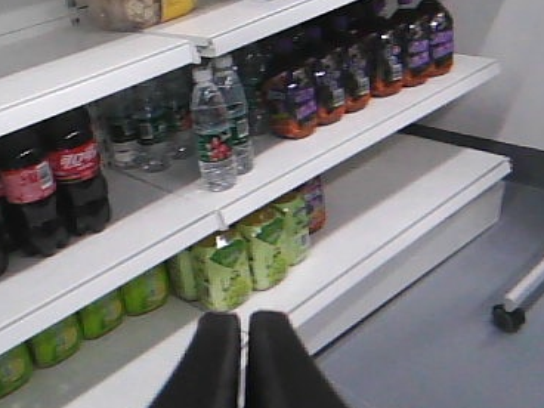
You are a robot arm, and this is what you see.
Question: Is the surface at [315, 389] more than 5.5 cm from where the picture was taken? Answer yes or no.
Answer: yes

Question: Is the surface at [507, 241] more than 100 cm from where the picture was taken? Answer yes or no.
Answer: yes

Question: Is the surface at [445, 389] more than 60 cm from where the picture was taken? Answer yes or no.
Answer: yes

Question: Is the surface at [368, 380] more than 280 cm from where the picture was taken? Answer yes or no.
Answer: no

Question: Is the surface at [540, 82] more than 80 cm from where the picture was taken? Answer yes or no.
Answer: yes

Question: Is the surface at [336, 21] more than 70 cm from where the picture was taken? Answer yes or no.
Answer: yes

